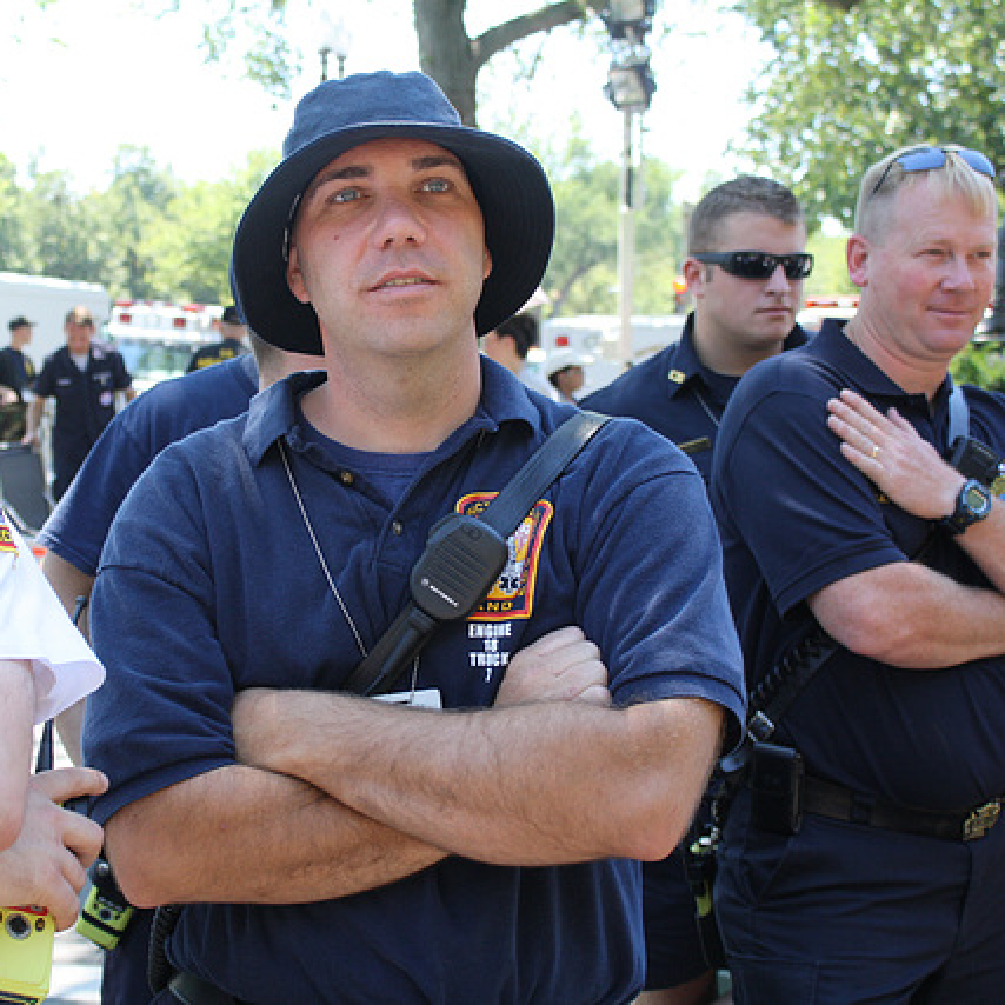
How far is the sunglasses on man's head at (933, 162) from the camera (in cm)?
347.9
